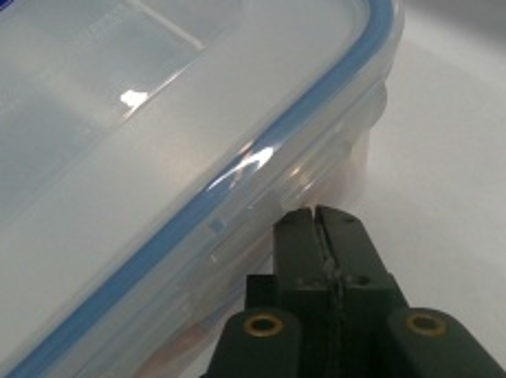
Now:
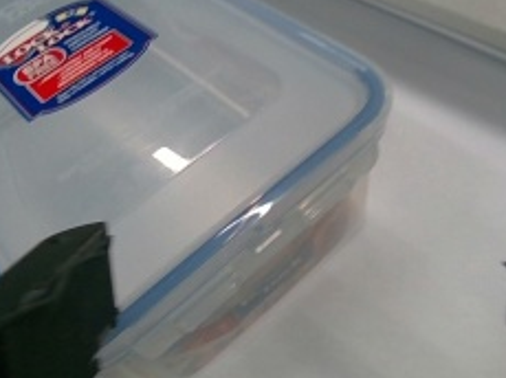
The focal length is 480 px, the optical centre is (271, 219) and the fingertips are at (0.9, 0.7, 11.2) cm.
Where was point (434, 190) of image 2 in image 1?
[450, 137]
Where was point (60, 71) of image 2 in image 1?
out of view
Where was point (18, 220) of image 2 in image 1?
out of view
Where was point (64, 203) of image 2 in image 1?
out of view
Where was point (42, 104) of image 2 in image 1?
out of view
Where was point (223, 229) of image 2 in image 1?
[185, 208]
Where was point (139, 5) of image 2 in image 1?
out of view
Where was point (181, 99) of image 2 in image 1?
[107, 35]
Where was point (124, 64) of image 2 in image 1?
out of view
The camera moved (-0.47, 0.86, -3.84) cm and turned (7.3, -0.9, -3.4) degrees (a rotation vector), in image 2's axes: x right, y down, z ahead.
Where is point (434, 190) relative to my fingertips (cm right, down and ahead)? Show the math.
In image 1: (450, 137)
Lens distortion: small
With the camera's turn undone = (450, 137) rotated by (-7.3, 0.9, 3.4) degrees = (459, 209)
Disparity in x = 459 - 434 = 25 px
Pixels from centre = 459 - 271 = 188 px
Depth = (focal length * move right - pixels from centre * move ahead) / disparity = (480 * (-0.47) - 188 * (-3.84)) / 25 = (-225.6 - (-721.92)) / 25 = 496.32 / 25 = 19.9 cm
Right of the camera = (x - centre x) * depth / focal length = (434 - 271) * 19.9 / 480 = 6.8 cm
Down from the camera = (y - centre y) * depth / focal length = (190 - 219) * 19.9 / 480 = -1.2 cm
Offset = (right, down, depth) - fingertips = (6.8, -1.2, 19.9) - (0.9, 0.7, 11.2) = (5.9, -1.9, 8.7) cm
Would closing now pinch that exact spot? no
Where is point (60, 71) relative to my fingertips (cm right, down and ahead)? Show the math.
In image 1: out of view, so can't triangulate
Depth ≈ 16.3 cm
Right of the camera = (x - centre x) * depth / focal length = (60 - 271) * 16.3 / 480 = -7.2 cm
Down from the camera = (y - centre y) * depth / focal length = (71 - 219) * 16.3 / 480 = -5.0 cm
Offset = (right, down, depth) - fingertips = (-7.2, -5.0, 16.3) - (0.9, 0.7, 11.2) = (-8.1, -5.7, 5.1) cm
Would closing now pinch that exact spot? no
